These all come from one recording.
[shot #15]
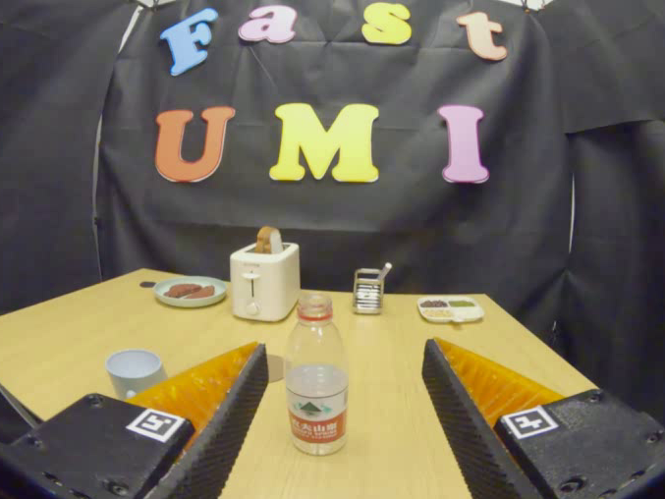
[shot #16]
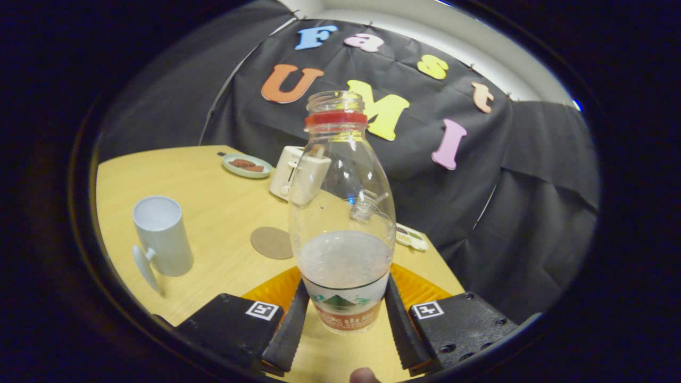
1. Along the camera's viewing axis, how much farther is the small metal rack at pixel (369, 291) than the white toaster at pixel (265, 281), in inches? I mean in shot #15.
3.9
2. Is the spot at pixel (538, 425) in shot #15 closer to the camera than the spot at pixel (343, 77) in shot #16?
Yep
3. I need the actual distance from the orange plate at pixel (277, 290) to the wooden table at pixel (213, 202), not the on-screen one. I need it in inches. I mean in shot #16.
13.6
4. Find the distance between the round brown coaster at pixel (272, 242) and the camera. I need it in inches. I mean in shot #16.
11.2
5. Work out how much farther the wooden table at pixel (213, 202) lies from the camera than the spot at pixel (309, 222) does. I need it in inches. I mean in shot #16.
9.0
